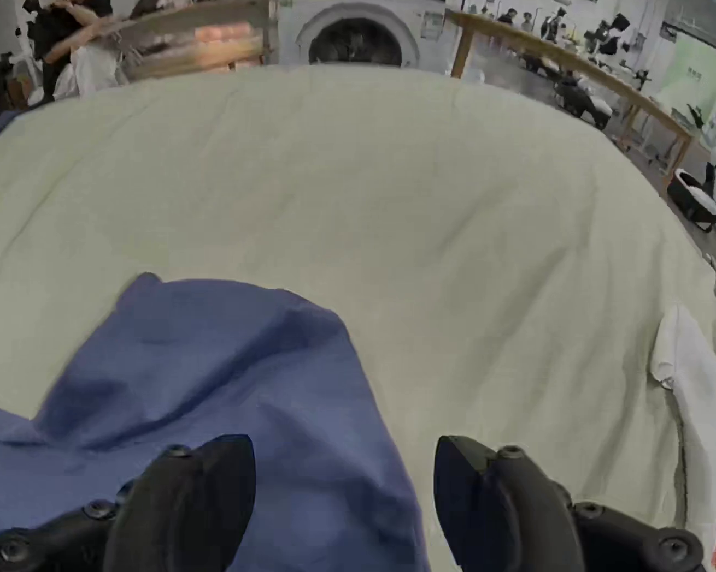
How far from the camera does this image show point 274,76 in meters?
0.48

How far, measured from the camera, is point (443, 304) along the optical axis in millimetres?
204

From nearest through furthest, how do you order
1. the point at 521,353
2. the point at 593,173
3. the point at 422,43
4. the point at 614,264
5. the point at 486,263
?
the point at 521,353 → the point at 486,263 → the point at 614,264 → the point at 593,173 → the point at 422,43

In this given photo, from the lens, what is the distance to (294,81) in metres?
0.46

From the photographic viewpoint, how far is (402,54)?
96.0 centimetres

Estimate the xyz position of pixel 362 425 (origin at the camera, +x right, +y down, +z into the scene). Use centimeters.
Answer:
(0.2, 6.9, 14.4)

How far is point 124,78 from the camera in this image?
0.96 metres

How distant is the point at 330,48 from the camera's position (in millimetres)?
952

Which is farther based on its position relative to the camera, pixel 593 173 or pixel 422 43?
pixel 422 43

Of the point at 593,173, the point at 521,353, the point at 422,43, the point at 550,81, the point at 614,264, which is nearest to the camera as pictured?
the point at 521,353

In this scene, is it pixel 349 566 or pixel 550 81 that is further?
pixel 550 81

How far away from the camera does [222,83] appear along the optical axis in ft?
1.50

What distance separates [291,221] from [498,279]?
6.53 inches

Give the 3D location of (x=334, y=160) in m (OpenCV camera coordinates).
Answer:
(-0.022, -0.127, 0.296)

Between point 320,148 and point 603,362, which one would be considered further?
point 320,148

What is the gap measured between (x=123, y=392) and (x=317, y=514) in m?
0.12

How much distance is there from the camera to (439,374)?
6.86 inches

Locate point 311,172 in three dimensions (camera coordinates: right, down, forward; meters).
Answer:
(-0.043, -0.107, 0.279)

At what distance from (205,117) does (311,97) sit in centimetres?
15.5

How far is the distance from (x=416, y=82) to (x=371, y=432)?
59.7cm

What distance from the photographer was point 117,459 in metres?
0.10

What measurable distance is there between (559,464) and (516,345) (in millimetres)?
84

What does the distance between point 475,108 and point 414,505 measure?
21.77 inches
